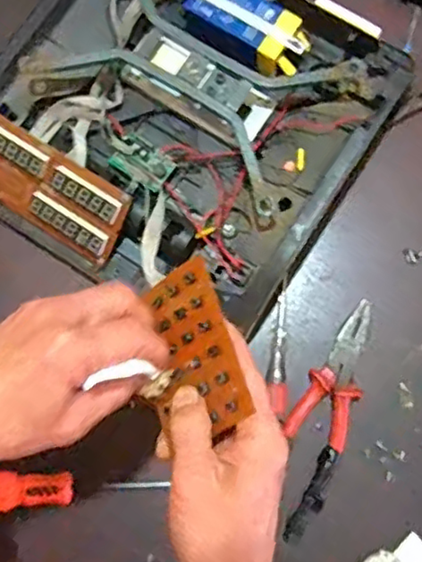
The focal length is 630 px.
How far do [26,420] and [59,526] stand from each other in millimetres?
283

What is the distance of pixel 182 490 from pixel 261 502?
0.144 feet

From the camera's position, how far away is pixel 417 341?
0.566 m

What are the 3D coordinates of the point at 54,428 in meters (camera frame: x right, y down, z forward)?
(-0.084, 0.080, 0.352)

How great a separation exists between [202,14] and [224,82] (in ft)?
0.215

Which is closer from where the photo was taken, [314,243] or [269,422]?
[269,422]

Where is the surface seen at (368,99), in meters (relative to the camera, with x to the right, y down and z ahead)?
(0.145, -0.166, 0.569)

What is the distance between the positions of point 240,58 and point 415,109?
17.5 centimetres

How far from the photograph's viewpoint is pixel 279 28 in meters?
0.561

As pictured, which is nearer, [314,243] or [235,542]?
[235,542]

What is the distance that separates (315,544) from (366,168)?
34.3cm

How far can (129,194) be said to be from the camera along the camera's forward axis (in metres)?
0.538

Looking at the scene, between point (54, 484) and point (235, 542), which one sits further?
point (54, 484)

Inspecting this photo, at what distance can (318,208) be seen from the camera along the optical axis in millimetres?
535

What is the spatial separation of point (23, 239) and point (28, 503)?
0.772ft

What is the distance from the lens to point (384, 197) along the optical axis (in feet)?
1.956

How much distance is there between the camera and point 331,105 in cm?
57.4

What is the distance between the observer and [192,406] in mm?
376

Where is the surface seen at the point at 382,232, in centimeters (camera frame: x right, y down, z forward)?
(16.3, -4.6, 59.2)

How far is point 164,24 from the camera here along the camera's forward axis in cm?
57.8

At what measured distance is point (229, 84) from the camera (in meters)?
0.560
